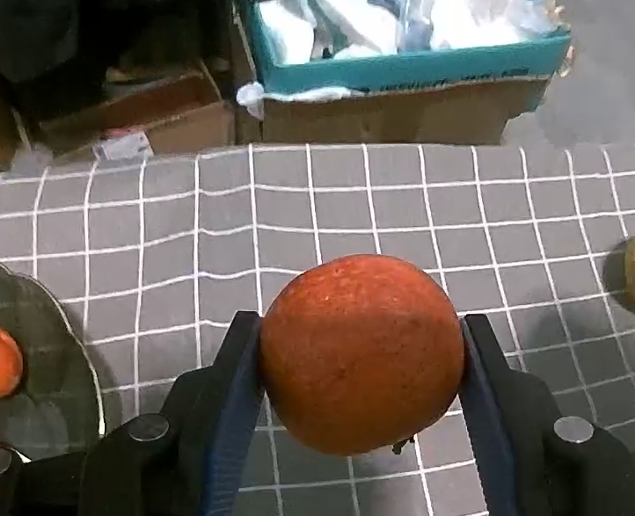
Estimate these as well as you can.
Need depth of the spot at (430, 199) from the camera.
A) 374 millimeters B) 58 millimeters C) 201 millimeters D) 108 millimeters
A) 374 millimeters
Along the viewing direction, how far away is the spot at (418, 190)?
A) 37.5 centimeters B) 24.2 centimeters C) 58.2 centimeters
A) 37.5 centimeters
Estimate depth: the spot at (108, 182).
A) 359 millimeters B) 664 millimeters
A) 359 millimeters
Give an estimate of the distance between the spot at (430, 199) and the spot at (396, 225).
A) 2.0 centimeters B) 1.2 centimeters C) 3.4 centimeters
C) 3.4 centimeters
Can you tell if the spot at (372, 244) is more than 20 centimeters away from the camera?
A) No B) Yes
B) Yes
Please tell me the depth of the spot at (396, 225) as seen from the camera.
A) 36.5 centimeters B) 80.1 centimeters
A) 36.5 centimeters
